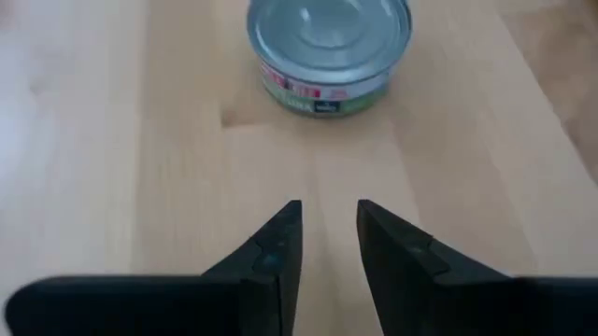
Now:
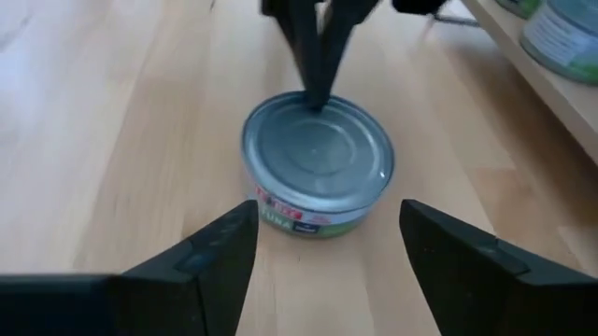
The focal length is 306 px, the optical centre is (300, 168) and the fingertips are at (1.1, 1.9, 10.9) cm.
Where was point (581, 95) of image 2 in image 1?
out of view
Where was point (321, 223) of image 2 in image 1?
[341, 98]
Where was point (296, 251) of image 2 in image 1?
[320, 132]
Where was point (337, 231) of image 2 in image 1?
[360, 104]
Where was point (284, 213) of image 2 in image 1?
[303, 94]
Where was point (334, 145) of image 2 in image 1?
[347, 14]
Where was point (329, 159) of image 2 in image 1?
[344, 29]
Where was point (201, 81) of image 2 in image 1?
out of view
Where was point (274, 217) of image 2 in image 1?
[295, 102]
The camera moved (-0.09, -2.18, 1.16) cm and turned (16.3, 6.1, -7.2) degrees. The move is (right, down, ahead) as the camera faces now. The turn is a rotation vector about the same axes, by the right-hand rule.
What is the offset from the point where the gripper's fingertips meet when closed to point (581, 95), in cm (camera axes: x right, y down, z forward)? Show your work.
Match in image 1: out of view, so can't triangulate
Depth by eye ≈ 22.6 cm
Right of the camera ≈ 21.0 cm
Down from the camera ≈ -5.5 cm
From the fingertips = (right, down, depth) − fingertips = (21.0, -5.5, 22.6) − (1.1, 1.9, 10.9) = (19.9, -7.4, 11.7) cm
Between the fingers? no
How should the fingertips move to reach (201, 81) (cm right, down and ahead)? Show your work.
Match in image 1: out of view, so can't triangulate
Depth by eye ≈ 24.3 cm
Right of the camera = (x − centre x) × depth ÷ focal length = (201 − 300) × 24.3 ÷ 306 = -7.9 cm
Down from the camera = (y − centre y) × depth ÷ focal length = (81 − 168) × 24.3 ÷ 306 = -6.9 cm
From the fingertips = (right, down, depth) − fingertips = (-7.9, -6.9, 24.3) − (1.1, 1.9, 10.9) = (-9.0, -8.8, 13.4) cm
Between the fingers? no
